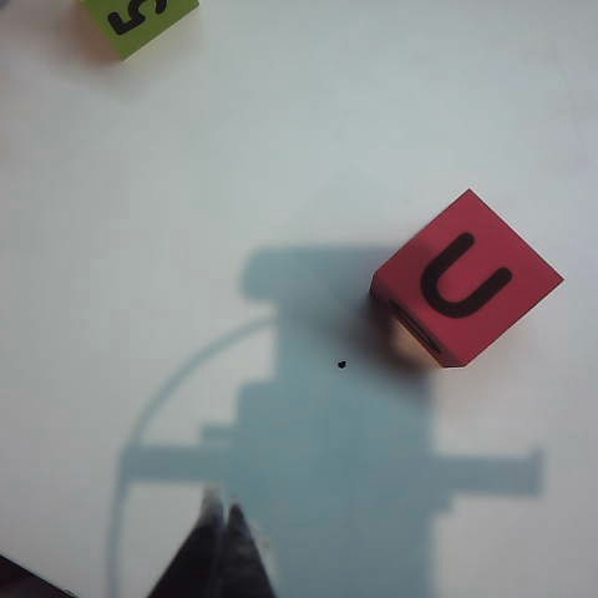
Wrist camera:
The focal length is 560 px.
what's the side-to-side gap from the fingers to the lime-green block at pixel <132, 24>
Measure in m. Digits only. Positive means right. -0.069
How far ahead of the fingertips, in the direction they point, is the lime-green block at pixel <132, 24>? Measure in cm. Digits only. 25.5
